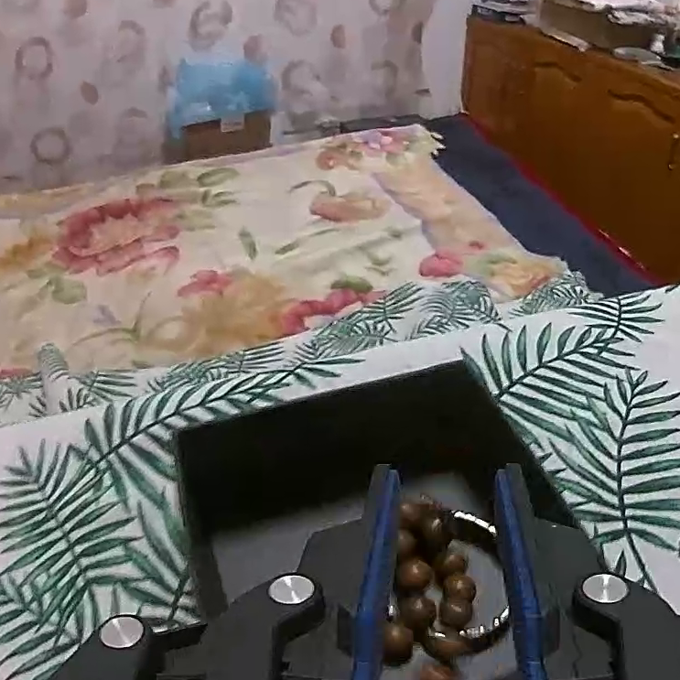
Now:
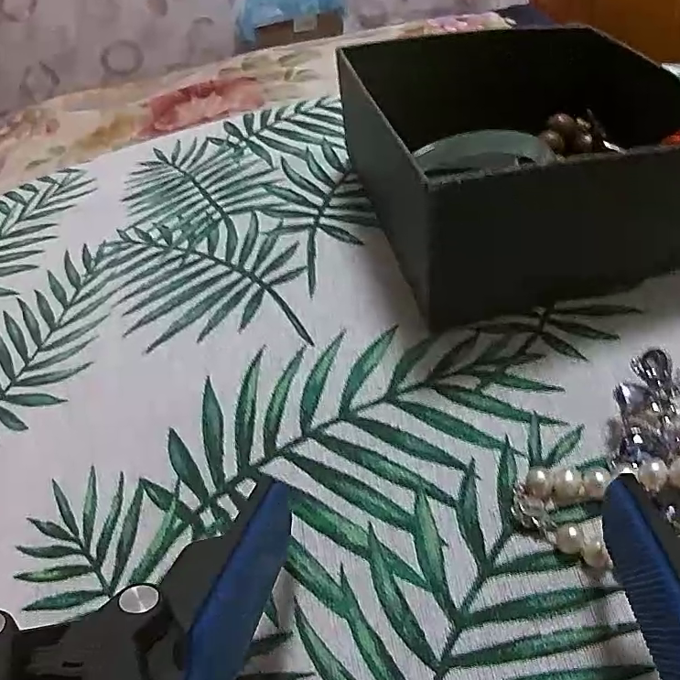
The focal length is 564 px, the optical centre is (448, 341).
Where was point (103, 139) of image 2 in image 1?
[19, 259]
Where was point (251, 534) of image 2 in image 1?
out of view
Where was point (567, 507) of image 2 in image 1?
out of view
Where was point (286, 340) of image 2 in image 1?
out of view
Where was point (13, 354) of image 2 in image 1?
out of view
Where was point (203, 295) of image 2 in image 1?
out of view
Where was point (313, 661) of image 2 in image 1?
out of view
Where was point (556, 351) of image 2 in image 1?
out of view
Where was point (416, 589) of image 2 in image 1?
out of view
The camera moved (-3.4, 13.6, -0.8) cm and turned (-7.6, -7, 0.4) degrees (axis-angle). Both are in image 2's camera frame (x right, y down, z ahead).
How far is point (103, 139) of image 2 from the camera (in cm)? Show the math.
In image 1: (19, 259)
Lens distortion: too large to triangulate
Depth ~ 92.1 cm
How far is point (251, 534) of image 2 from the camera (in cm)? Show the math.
In image 1: out of view, so can't triangulate
Depth ~ 9.5 cm
